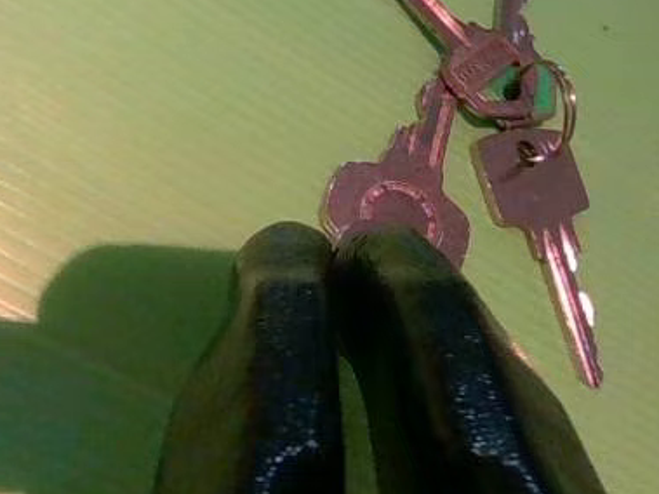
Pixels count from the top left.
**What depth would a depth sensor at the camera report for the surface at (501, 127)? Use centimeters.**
around 15.0 cm

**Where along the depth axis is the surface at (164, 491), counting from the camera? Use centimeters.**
around 6.6 cm

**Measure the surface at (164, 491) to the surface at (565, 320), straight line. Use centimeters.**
around 10.0 cm

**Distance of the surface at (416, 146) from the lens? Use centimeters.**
around 13.6 cm

